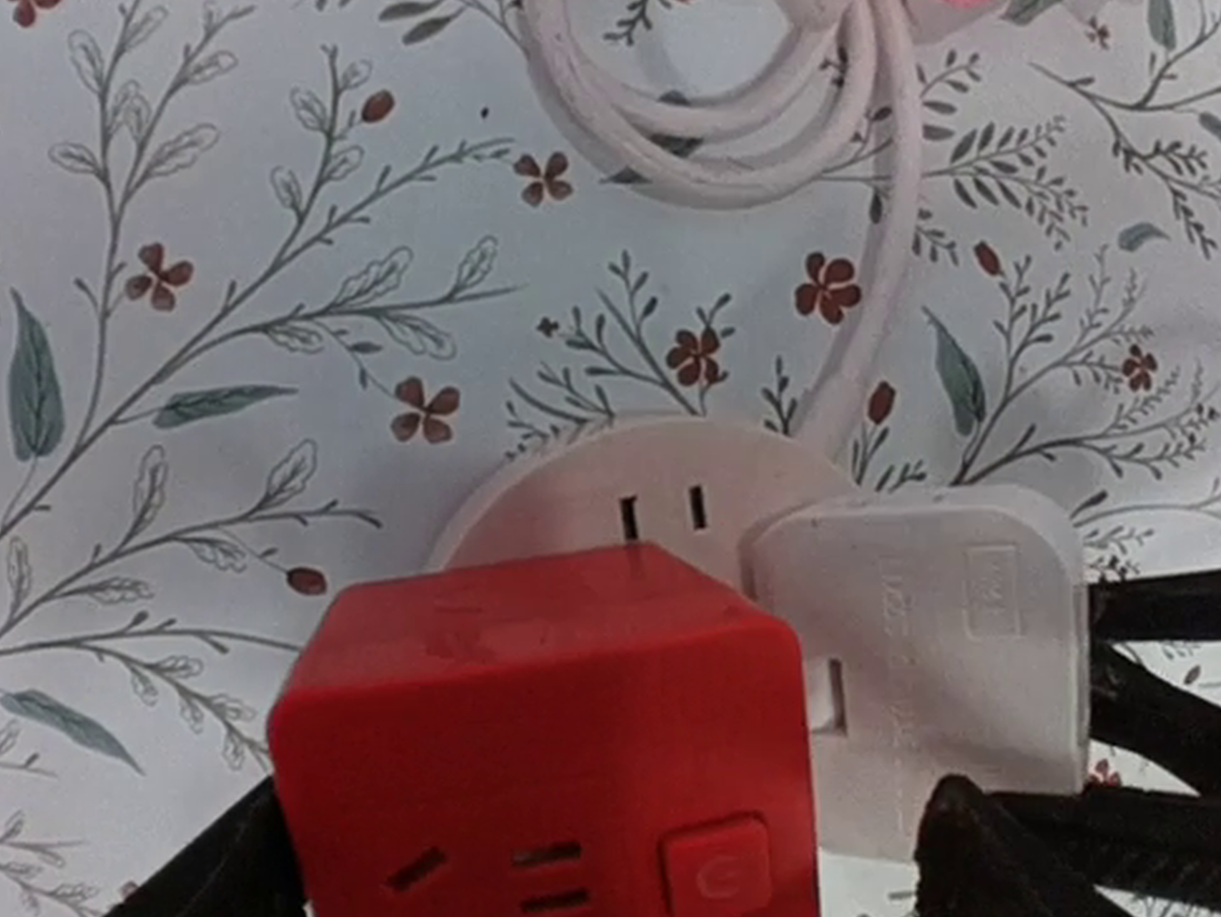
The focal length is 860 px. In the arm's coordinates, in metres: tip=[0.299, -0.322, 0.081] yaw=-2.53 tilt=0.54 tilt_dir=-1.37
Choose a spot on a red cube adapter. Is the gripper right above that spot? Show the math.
Red cube adapter: pixel (546, 757)
Spot straight below the gripper: (615, 835)
Gap right in the picture ≈ -0.010 m
Gap up in the picture ≈ 0.014 m
Picture right, in the arm's axes = (cos(yaw), sin(yaw)) = (cos(-2.53), sin(-2.53)) = (-0.819, -0.574)
Picture up, in the arm's axes = (-sin(yaw), cos(yaw)) = (0.574, -0.819)
Move = gap right × picture right + gap up × picture up = -0.010 × (-0.819, -0.574) + 0.014 × (0.574, -0.819) = (0.016, -0.006) m
New position = tip + move = (0.299, -0.322) + (0.016, -0.006) = (0.315, -0.328) m
Length of the move = √(0.016² + (-0.006)²) = 0.017 m
Lined up (within 0.02 m)? 0.017 < 0.02, so yes
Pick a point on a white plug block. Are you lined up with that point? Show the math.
White plug block: pixel (935, 606)
Spot straight below the gripper: (615, 835)
Gap right in the picture ≈ 0.054 m
Gap up in the picture ≈ 0.022 m
Picture right, in the arm's axes = (cos(yaw), sin(yaw)) = (cos(-2.53), sin(-2.53)) = (-0.819, -0.574)
Picture up, in the arm's axes = (-sin(yaw), cos(yaw)) = (0.574, -0.819)
Move = gap right × picture right + gap up × picture up = 0.054 × (-0.819, -0.574) + 0.022 × (0.574, -0.819) = (-0.032, -0.049) m
New position = tip + move = (0.299, -0.322) + (-0.032, -0.049) = (0.267, -0.371) m
Length of the move = √((-0.032)² + (-0.049)²) = 0.059 m
Lined up (within 0.02 m)? 0.059 ≥ 0.02, so no
